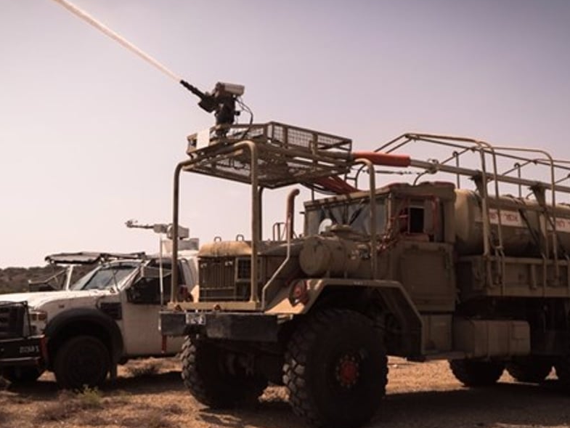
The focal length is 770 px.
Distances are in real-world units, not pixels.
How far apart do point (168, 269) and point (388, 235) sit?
4.82 meters

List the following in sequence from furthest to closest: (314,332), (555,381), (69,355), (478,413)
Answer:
(555,381)
(69,355)
(478,413)
(314,332)

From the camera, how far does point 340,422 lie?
836 cm

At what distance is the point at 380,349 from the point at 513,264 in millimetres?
3347

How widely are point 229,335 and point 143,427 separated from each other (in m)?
1.42

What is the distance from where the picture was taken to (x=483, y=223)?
36.1ft

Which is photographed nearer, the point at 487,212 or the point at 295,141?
the point at 295,141

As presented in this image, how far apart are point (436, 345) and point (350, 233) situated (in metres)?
1.91

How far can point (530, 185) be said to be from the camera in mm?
12313

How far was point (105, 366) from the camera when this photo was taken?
12.2 meters

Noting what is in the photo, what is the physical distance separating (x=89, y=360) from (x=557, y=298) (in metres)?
7.45

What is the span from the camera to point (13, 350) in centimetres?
1169

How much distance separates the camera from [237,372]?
401 inches

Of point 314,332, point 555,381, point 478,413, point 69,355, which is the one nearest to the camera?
point 314,332

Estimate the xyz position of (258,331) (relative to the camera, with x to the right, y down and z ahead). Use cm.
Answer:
(-29, 128, 836)

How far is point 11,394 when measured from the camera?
39.6 feet

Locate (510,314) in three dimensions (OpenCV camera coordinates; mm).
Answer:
(3466, 1538, 11756)

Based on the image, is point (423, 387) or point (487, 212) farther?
point (423, 387)

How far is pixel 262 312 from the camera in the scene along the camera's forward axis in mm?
8612

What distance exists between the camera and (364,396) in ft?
28.4

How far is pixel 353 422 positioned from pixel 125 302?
5.38 meters

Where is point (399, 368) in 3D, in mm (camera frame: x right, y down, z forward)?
(2445, 3301, 16423)
